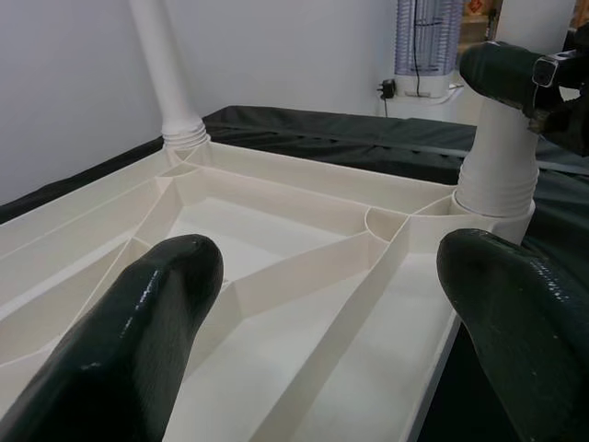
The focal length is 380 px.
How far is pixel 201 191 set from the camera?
13.90 inches

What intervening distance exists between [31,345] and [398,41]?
1059 mm

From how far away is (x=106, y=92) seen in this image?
0.49 metres

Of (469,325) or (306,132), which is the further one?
(306,132)

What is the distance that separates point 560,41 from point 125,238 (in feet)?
1.05

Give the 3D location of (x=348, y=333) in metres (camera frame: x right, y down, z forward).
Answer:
(0.023, 0.057, 0.178)

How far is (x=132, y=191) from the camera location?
0.35 meters

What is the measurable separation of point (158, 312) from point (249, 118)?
54.0 centimetres

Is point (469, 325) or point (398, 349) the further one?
point (398, 349)

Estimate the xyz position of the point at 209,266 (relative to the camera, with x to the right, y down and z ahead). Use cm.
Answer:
(-2.2, 1.3, 9.3)

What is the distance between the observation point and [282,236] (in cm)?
28.3

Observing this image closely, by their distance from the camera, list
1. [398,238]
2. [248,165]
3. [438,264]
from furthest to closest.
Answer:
[248,165]
[398,238]
[438,264]

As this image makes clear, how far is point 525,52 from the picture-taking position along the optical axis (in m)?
0.17

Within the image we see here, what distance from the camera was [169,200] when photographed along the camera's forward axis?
335 millimetres

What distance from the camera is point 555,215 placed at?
0.29 meters

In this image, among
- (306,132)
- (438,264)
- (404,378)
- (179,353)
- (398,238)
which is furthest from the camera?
(306,132)

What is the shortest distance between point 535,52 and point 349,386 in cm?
17.6

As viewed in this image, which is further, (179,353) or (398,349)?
(398,349)

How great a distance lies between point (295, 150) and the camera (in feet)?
1.47

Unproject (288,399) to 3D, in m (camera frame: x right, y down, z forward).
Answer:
(-0.004, 0.074, 0.148)

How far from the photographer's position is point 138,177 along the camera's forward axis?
0.37 meters

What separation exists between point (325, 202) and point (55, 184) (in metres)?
0.36

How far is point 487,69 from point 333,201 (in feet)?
0.41
